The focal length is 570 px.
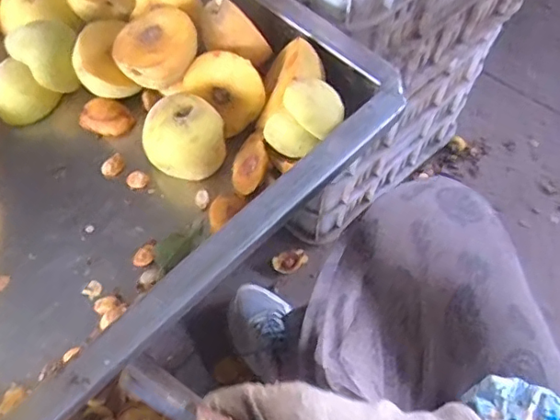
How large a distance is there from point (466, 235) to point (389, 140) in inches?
18.24

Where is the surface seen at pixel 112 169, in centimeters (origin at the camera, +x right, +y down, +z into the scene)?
(-13.3, -3.2, 45.2)

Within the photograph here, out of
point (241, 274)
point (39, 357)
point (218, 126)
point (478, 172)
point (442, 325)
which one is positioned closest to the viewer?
point (442, 325)

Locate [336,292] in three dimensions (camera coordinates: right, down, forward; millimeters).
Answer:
(42, 62, 428)

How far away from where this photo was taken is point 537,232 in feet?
2.920

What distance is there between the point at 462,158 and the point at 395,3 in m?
0.492

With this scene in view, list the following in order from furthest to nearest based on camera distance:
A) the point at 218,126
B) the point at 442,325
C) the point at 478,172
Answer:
the point at 478,172
the point at 218,126
the point at 442,325

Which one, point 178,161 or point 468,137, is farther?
point 468,137

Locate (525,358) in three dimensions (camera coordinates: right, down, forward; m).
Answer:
(0.144, 0.087, 0.334)

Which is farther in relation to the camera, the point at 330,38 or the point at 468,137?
the point at 468,137

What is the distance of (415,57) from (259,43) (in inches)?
9.25

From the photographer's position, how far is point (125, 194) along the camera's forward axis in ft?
1.454

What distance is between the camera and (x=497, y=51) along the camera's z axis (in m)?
1.077

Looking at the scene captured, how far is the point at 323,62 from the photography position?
1.524ft

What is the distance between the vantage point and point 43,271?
40.9cm

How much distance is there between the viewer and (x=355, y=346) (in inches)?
16.07

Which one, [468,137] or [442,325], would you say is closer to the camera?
[442,325]

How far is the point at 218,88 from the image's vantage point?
1.451 feet

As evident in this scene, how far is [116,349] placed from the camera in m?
0.329

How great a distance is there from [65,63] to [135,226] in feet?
0.500

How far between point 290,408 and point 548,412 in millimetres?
123

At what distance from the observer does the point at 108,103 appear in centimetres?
46.7

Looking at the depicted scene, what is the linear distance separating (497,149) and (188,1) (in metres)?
0.658
